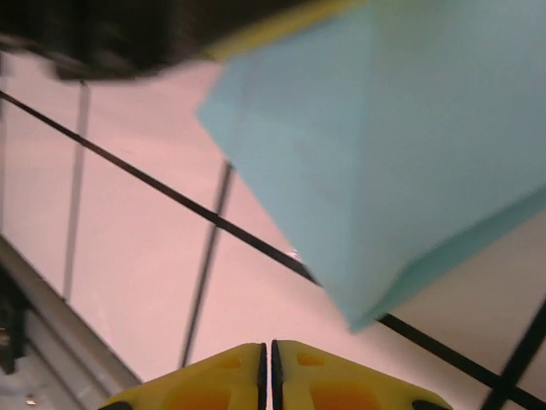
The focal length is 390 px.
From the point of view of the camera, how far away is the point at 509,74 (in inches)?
3.44

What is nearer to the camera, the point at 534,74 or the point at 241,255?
the point at 534,74

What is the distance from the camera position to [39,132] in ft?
0.73

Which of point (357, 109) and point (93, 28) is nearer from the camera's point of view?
point (93, 28)

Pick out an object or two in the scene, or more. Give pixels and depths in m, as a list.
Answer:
- paper (410, 144): 0.101 m
- rail (35, 302): 0.255 m

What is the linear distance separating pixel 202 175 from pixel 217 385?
91 millimetres

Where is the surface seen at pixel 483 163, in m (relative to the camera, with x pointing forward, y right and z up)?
(0.092, 0.049, 0.010)

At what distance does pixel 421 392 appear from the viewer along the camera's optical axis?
65 mm

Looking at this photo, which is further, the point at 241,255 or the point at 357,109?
the point at 241,255

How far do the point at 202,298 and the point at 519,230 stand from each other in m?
0.11

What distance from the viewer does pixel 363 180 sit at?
0.11 meters

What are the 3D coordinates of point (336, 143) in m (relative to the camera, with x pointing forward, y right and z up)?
(0.114, 0.018, 0.018)

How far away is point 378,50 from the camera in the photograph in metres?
0.10

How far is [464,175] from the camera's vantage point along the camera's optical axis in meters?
0.10

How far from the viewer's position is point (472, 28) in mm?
91

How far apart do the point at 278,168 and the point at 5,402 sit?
337mm

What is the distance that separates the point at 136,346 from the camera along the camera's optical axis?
18.6 centimetres

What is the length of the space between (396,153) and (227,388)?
0.07 m
